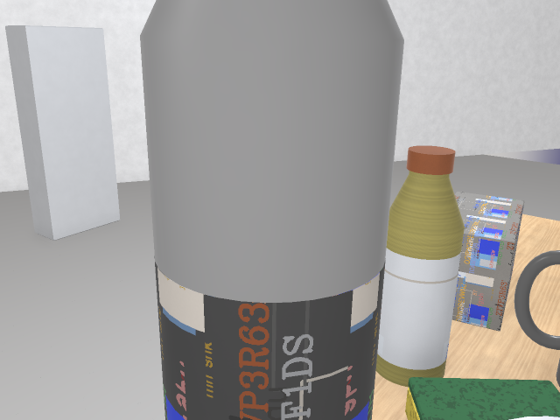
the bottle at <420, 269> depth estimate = 33.4 cm
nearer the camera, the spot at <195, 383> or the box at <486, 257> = The spot at <195, 383>
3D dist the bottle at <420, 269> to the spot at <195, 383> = 20.0 cm
